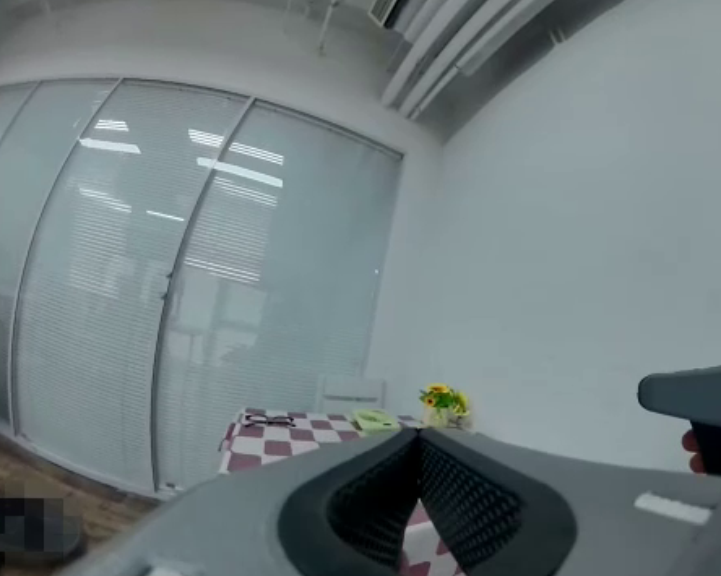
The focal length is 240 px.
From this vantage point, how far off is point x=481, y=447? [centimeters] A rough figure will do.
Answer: Point x=481, y=447 sits 7 centimeters from the camera.
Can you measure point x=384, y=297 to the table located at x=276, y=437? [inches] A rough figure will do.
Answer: The straight-line distance between point x=384, y=297 and the table located at x=276, y=437 is 38 inches.
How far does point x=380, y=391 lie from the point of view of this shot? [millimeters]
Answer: Measured from the camera, point x=380, y=391 is 1266 millimeters away.
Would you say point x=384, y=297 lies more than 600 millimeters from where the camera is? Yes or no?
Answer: Yes
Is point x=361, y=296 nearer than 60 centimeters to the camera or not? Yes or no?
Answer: No
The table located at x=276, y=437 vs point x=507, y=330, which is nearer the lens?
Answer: The nearer to the camera, of the table located at x=276, y=437 and point x=507, y=330, is the table located at x=276, y=437.
